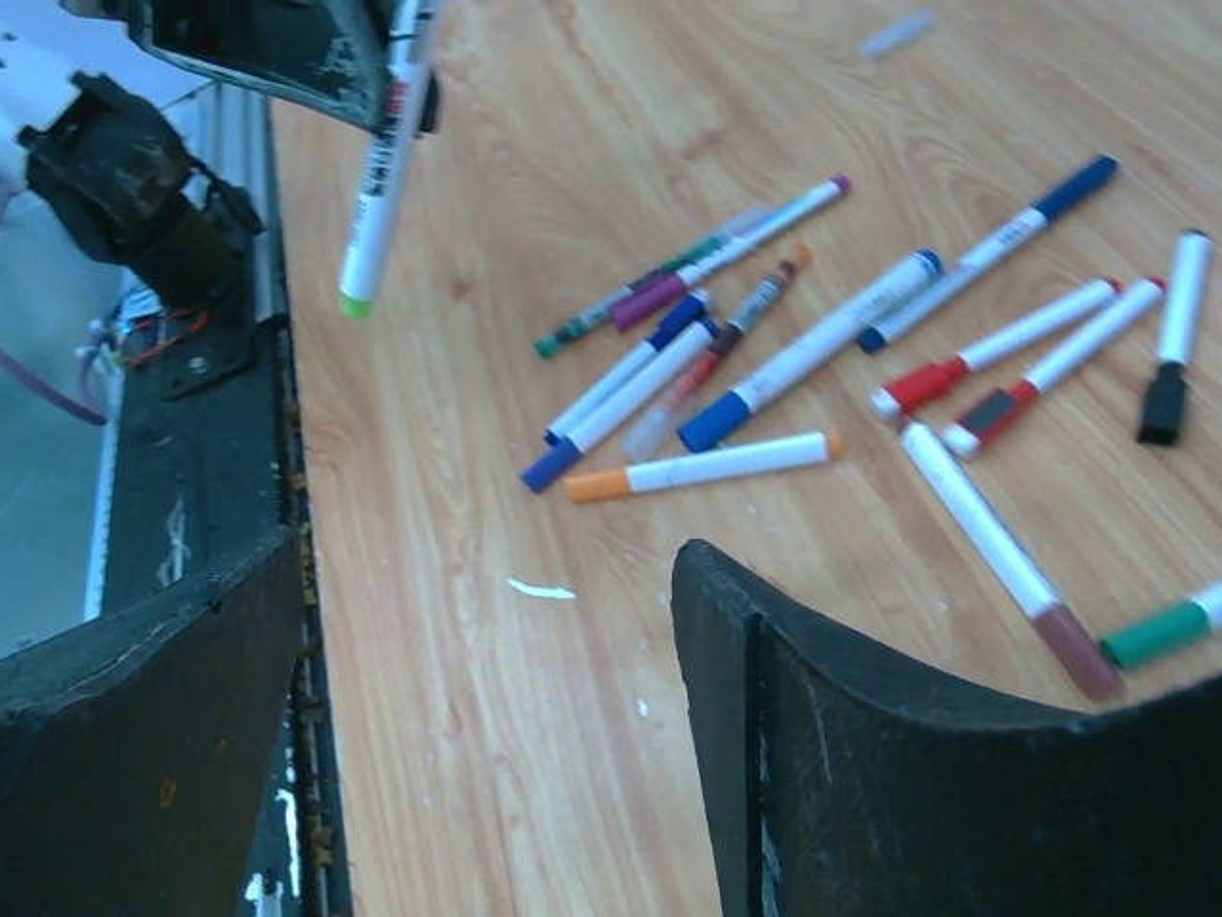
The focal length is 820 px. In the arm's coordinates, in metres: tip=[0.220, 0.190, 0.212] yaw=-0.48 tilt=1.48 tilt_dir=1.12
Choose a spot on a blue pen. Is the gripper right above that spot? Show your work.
Blue pen: pixel (1081, 186)
Where the gripper would land: (675, 789)
Error right in the image ~ 0.214 m
Error up in the image ~ 0.238 m
Image right, in the arm's axes = (cos(yaw), sin(yaw)) = (cos(-0.48), sin(-0.48)) = (0.887, -0.462)
Image up, in the arm's axes = (-sin(yaw), cos(yaw)) = (0.462, 0.887)
Move = error right * image right + error up * image up = 0.214 * (0.887, -0.462) + 0.238 * (0.462, 0.887) = (0.300, 0.112) m
Target = tip + move = (0.220, 0.190) + (0.300, 0.112) = (0.520, 0.302) m
Length of the move = sqrt(0.300**2 + 0.112**2) = 0.320 m
Lined up (within 0.02 m)? 0.320 >= 0.02, so no
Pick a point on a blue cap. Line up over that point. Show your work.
Blue cap: pixel (720, 419)
Where the gripper would land: (675, 789)
Error right in the image ~ 0.040 m
Error up in the image ~ 0.151 m
Image right, in the arm's axes = (cos(yaw), sin(yaw)) = (cos(-0.48), sin(-0.48)) = (0.887, -0.462)
Image up, in the arm's axes = (-sin(yaw), cos(yaw)) = (0.462, 0.887)
Move = error right * image right + error up * image up = 0.040 * (0.887, -0.462) + 0.151 * (0.462, 0.887) = (0.105, 0.115) m
Target = tip + move = (0.220, 0.190) + (0.105, 0.115) = (0.325, 0.305) m
Length of the move = sqrt(0.105**2 + 0.115**2) = 0.156 m
Lined up before moving (within 0.02 m)? 0.156 >= 0.02, so no
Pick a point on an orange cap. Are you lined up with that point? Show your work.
Orange cap: pixel (596, 486)
Where the gripper would land: (675, 789)
Error right in the image ~ -0.021 m
Error up in the image ~ 0.133 m
Image right, in the arm's axes = (cos(yaw), sin(yaw)) = (cos(-0.48), sin(-0.48)) = (0.887, -0.462)
Image up, in the arm's axes = (-sin(yaw), cos(yaw)) = (0.462, 0.887)
Move = error right * image right + error up * image up = -0.021 * (0.887, -0.462) + 0.133 * (0.462, 0.887) = (0.043, 0.128) m
Target = tip + move = (0.220, 0.190) + (0.043, 0.128) = (0.263, 0.318) m
Length of the move = sqrt(0.043**2 + 0.128**2) = 0.135 m
Lined up (within 0.02 m)? 0.135 >= 0.02, so no
